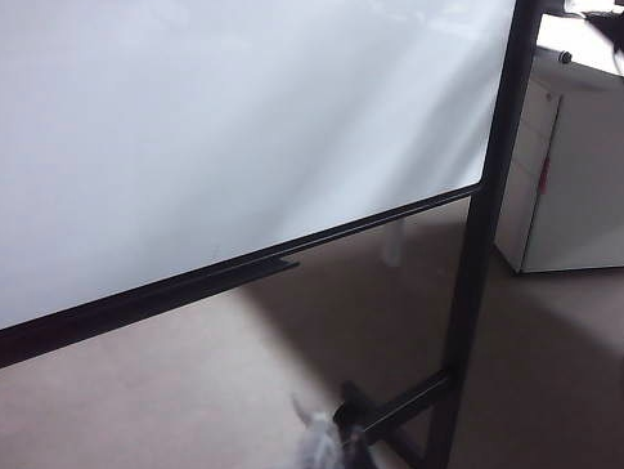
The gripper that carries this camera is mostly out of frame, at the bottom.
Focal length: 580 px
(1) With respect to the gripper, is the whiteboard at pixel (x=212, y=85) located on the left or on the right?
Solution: left
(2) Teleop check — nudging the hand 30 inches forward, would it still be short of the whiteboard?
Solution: no
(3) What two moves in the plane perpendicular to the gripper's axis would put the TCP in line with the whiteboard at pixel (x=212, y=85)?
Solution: left 5.3 inches, down 2.0 inches
